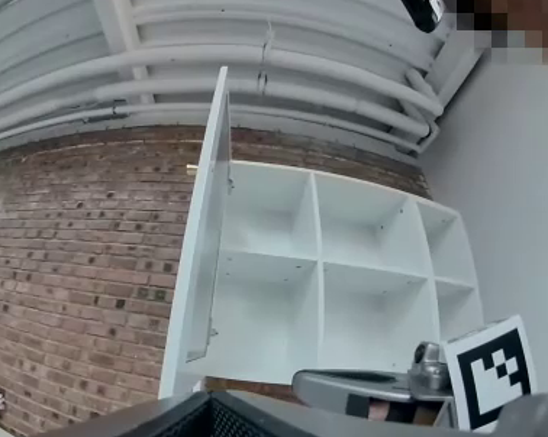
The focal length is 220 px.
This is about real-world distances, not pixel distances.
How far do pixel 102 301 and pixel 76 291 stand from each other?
143 mm

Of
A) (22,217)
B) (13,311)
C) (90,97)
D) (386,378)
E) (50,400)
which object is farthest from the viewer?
(90,97)

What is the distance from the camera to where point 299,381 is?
16.4cm

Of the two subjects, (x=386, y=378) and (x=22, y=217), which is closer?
(x=386, y=378)

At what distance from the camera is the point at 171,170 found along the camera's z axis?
1038 mm

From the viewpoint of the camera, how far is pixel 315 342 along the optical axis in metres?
0.475

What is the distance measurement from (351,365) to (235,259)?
56.8cm

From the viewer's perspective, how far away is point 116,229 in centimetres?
80.5

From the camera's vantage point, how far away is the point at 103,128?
3.777 feet

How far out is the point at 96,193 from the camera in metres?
0.881

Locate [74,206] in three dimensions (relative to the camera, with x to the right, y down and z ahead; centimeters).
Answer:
(-96.3, -12.4, 81.7)

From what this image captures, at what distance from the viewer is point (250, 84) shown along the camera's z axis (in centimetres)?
107.3

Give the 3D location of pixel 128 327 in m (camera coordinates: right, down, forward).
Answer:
(-0.523, 0.390, 0.608)

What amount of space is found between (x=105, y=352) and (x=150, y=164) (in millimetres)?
937

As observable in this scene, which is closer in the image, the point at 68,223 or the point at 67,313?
the point at 67,313

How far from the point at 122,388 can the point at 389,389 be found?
0.842 metres

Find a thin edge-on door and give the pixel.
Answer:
(202,252)

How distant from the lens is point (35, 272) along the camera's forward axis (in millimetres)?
592
